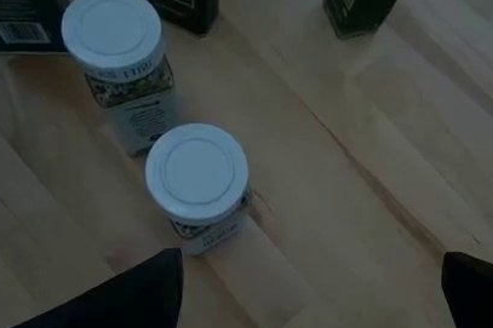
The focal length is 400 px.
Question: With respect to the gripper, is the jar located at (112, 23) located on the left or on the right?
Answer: left

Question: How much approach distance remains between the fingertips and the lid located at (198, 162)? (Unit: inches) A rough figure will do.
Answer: 3

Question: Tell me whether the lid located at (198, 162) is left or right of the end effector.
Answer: left

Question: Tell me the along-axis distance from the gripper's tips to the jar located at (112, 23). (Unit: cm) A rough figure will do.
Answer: 10

